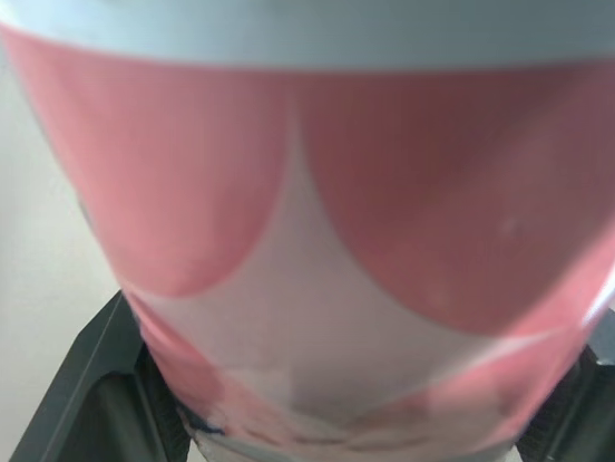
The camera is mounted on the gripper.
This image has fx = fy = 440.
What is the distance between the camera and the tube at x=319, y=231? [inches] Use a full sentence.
The estimated depth of the tube at x=319, y=231 from the camera is 2 in.

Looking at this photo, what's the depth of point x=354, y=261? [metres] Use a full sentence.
In camera coordinates, point x=354, y=261 has a depth of 0.05 m.

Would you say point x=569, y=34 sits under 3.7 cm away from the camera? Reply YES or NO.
NO

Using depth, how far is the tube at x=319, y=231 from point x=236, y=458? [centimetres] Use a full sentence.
The distance of the tube at x=319, y=231 from point x=236, y=458 is about 4 cm.

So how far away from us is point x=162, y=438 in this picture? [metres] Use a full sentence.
Point x=162, y=438 appears at a camera distance of 0.07 m.

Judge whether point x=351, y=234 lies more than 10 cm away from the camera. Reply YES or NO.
NO

